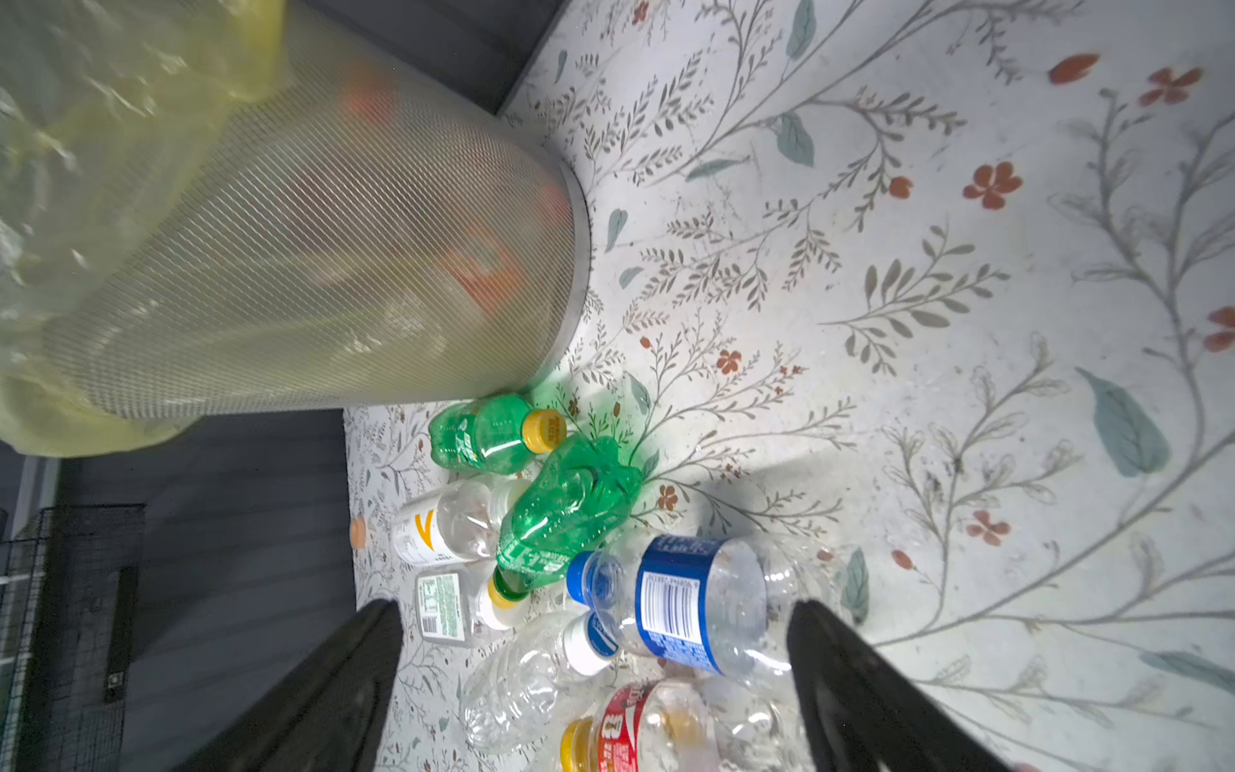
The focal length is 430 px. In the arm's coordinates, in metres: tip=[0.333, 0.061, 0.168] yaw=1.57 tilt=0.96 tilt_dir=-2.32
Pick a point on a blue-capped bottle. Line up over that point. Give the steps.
Blue-capped bottle: pixel (692, 599)
Going straight down, the gripper lands at: (833, 521)
Gap right in the image ≈ -0.043 m
Gap up in the image ≈ -0.030 m
Image right, in the arm's axes = (cos(yaw), sin(yaw)) = (cos(1.57), sin(1.57)) = (0.001, 1.000)
Image up, in the arm's axes = (-sin(yaw), cos(yaw)) = (-1.000, 0.001)
Move = gap right × image right + gap up × image up = -0.043 × (0.001, 1.000) + (-0.030) × (-1.000, 0.001) = (0.030, -0.043) m
New position = tip + move = (0.333, 0.061) + (0.030, -0.043) = (0.363, 0.018) m
Distance to move = √(0.030² + (-0.043)²) = 0.052 m
Lined up before the move (within 0.02 m)? 0.052 ≥ 0.02, so no
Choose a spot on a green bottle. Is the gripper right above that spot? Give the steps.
Green bottle: pixel (491, 435)
Going straight down, the gripper lands at: (833, 521)
Gap right in the image ≈ -0.225 m
Gap up in the image ≈ 0.038 m
Image right, in the arm's axes = (cos(yaw), sin(yaw)) = (cos(1.57), sin(1.57)) = (0.001, 1.000)
Image up, in the arm's axes = (-sin(yaw), cos(yaw)) = (-1.000, 0.001)
Move = gap right × image right + gap up × image up = -0.225 × (0.001, 1.000) + 0.038 × (-1.000, 0.001) = (-0.038, -0.225) m
New position = tip + move = (0.333, 0.061) + (-0.038, -0.225) = (0.295, -0.164) m
Distance to move = √((-0.038)² + (-0.225)²) = 0.228 m
Lined up (within 0.02 m)? 0.228 ≥ 0.02, so no
